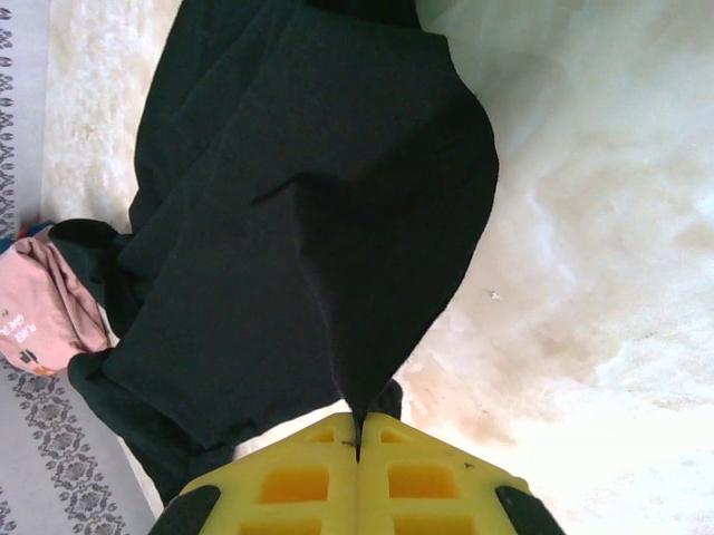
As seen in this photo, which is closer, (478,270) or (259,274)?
(478,270)

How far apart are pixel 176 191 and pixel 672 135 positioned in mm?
319

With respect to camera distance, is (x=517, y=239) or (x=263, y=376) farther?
(x=263, y=376)

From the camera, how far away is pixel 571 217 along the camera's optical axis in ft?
0.566

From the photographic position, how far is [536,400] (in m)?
0.205

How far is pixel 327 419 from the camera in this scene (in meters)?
0.087

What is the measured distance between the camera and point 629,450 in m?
0.182

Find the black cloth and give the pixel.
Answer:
(312,223)

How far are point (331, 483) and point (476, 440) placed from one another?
0.629ft

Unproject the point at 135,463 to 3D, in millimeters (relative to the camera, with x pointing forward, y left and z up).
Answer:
(790, 403, -347)

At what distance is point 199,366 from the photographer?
38.2cm

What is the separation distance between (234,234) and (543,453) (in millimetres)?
220

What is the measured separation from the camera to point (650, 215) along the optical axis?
155mm

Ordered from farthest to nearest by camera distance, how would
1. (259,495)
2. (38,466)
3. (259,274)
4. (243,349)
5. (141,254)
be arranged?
(38,466), (141,254), (243,349), (259,274), (259,495)

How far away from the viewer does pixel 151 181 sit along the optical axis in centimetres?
38.3

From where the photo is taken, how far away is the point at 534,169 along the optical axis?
0.581ft

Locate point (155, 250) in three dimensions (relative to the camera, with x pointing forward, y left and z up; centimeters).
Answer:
(40.2, 18.5, 2.0)

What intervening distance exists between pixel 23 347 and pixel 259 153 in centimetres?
65.9
